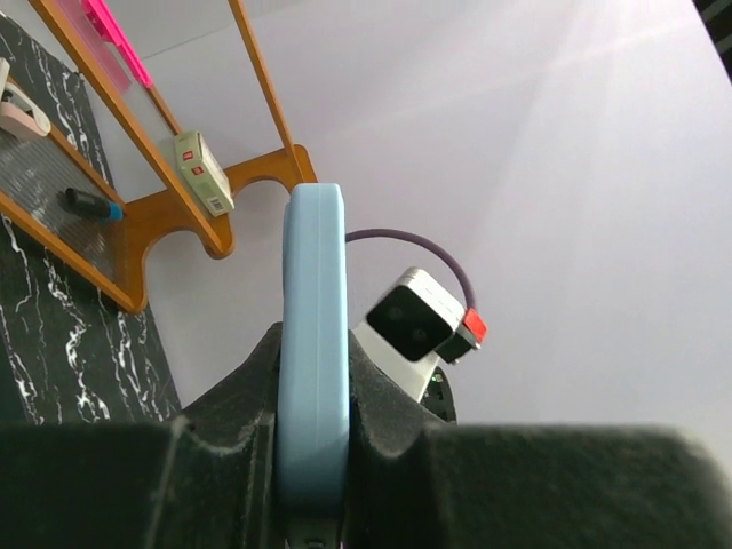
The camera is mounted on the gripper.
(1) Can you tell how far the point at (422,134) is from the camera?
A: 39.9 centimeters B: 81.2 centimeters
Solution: B
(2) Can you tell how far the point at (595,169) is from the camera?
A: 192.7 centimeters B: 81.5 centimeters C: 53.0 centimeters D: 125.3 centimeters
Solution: B
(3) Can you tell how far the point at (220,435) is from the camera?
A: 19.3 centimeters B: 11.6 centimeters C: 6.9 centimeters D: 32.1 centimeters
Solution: C
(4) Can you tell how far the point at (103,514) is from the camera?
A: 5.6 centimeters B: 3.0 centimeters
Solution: B
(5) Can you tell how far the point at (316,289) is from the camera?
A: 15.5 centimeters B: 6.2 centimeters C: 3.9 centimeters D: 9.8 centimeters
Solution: D
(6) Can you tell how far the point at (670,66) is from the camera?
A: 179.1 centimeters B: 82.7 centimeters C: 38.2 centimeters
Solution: B
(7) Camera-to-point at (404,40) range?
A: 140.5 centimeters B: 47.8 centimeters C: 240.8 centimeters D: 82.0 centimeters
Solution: D
